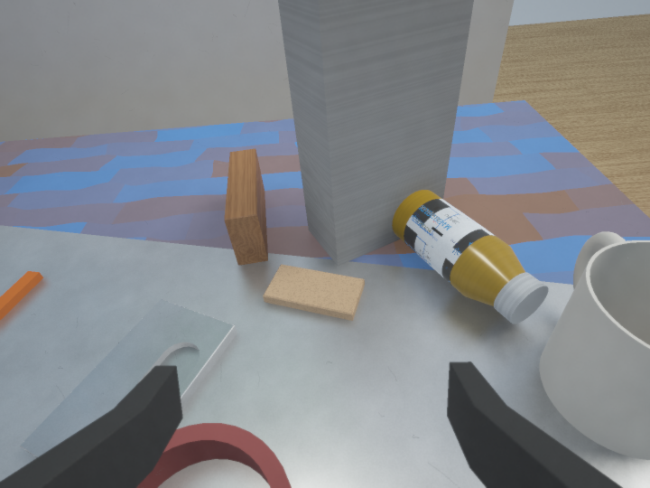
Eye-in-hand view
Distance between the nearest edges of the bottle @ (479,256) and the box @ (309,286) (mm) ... 44
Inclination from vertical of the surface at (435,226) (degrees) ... 55
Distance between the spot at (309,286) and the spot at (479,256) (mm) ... 116
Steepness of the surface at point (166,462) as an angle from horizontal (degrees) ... 90
